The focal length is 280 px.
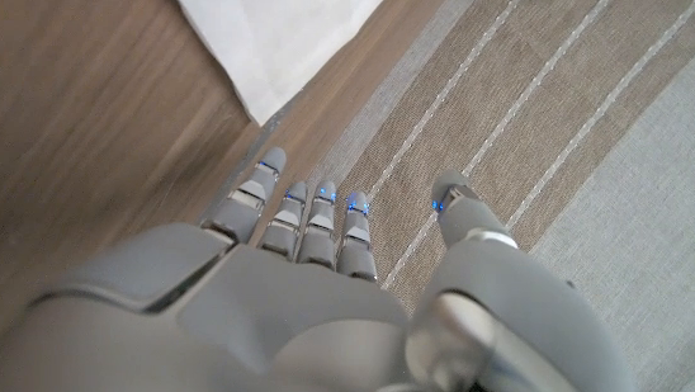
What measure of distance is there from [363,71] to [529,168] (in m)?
0.33

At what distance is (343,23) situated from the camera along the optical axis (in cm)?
19.9

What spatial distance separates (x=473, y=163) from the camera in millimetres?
477

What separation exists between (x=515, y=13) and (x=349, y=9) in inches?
16.52

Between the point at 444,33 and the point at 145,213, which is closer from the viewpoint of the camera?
the point at 145,213

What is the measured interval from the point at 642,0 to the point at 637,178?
0.27 metres

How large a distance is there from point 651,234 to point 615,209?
0.07 m

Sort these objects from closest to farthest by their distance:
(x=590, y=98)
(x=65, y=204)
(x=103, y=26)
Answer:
(x=103, y=26), (x=65, y=204), (x=590, y=98)

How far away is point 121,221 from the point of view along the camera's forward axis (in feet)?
0.53

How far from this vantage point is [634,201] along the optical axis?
0.46 m

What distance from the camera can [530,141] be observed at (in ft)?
1.53

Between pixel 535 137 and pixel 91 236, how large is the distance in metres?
0.56

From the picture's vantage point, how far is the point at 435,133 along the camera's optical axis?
0.48 m

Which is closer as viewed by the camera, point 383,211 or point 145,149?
point 145,149

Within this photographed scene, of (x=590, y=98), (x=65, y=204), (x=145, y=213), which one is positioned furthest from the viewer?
(x=590, y=98)

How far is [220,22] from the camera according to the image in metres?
0.12

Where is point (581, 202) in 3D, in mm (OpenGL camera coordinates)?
(392, -10, -462)

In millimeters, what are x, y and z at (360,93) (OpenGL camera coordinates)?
(20, 140, -415)

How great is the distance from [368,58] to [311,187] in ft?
0.76

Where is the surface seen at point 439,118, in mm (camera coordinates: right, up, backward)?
(159, 123, -481)

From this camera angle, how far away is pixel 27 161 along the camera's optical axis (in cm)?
10.0

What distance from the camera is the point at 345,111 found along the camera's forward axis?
0.41 meters
